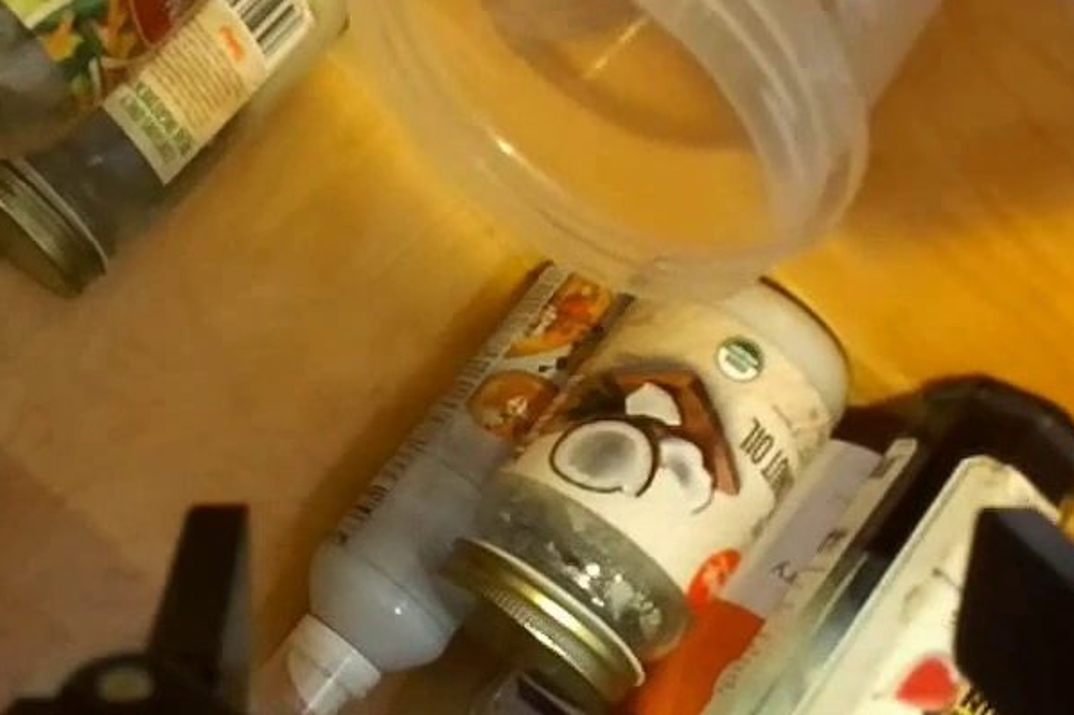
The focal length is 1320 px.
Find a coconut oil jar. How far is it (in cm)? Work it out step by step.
Pixel: (645, 482)
Opposite edges: (558, 401), (748, 548)
Size in the image = sqrt((748 - 558)^2 + (548 - 401)^2) = 240 px
Physical size: about 7.1 cm
Distance from the camera = focal length * physical size / size in the image = 1320 * 7.1 / 240 = 39.0 cm
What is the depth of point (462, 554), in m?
0.40
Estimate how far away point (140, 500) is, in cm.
46.5
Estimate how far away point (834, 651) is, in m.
0.35
